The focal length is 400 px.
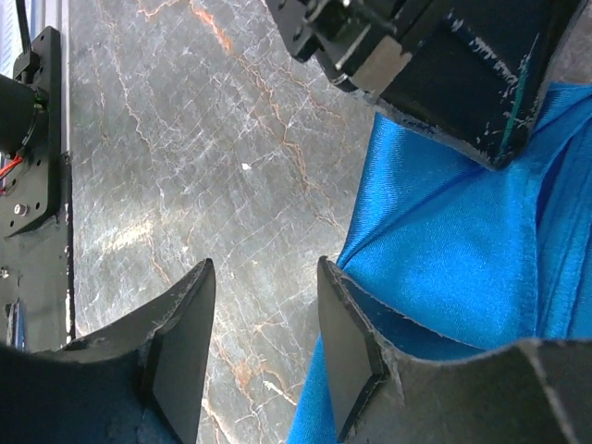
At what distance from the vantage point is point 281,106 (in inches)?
8.32

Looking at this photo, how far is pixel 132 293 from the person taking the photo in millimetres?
240

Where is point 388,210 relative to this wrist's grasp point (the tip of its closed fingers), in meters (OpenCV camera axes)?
(0.048, -0.022, 0.015)

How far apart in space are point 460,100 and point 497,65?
0.040 ft

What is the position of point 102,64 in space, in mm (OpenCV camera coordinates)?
(-160, -130, 318)

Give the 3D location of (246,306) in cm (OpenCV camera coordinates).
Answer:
(-2.5, 4.2, 19.6)

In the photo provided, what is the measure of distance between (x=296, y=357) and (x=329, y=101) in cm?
12.2

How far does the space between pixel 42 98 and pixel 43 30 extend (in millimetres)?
92

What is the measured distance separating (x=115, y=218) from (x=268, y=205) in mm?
126

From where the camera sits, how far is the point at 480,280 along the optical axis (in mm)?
145

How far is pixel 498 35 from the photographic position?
104mm

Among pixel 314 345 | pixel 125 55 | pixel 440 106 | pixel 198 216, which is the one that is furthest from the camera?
pixel 125 55

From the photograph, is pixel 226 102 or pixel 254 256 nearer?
pixel 254 256

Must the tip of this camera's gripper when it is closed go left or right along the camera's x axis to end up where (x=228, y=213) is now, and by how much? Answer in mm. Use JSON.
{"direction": "left", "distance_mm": 26}

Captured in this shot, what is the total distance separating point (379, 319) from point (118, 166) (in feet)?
0.785

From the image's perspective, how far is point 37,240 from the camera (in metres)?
0.307

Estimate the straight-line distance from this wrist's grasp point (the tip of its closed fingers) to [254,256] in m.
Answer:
0.051

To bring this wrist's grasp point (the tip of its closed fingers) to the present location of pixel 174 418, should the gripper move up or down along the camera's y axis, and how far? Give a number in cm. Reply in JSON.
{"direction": "down", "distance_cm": 2.2}

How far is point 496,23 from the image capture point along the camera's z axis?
0.101 meters

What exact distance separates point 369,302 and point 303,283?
81 millimetres

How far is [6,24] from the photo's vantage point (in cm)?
44.2

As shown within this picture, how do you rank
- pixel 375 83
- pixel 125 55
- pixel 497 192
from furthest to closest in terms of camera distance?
pixel 125 55
pixel 497 192
pixel 375 83

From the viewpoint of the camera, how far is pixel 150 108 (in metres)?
0.270

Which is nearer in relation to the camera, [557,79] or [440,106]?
[440,106]

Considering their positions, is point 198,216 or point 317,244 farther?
point 198,216

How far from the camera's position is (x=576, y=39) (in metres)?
0.149

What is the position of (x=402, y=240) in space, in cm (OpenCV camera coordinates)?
(4.2, 0.7, 16.2)
